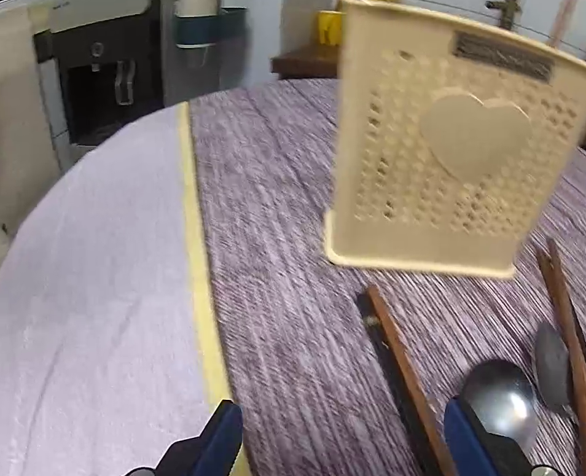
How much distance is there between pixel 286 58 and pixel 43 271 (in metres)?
0.733

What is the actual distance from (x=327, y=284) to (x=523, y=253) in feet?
0.522

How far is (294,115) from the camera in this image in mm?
444

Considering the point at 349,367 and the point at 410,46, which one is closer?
the point at 410,46

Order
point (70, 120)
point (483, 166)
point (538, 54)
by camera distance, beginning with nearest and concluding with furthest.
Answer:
1. point (538, 54)
2. point (483, 166)
3. point (70, 120)

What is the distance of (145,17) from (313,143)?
51.2cm

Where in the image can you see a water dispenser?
(108,58)

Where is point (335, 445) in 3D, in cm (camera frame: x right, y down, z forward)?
(1.6, 8.7, 14.1)

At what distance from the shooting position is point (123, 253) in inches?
9.51

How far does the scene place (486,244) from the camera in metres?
0.213

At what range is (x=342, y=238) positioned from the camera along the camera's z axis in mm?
225

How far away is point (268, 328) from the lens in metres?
0.193

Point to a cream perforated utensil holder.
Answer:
(453, 151)

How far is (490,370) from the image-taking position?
0.146 m

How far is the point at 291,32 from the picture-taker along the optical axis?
2.860 feet

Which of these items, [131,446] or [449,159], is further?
[449,159]

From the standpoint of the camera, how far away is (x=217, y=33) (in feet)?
2.269

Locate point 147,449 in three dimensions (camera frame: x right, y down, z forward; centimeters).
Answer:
(-6.8, 8.8, 13.7)

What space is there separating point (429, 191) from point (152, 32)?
681 millimetres
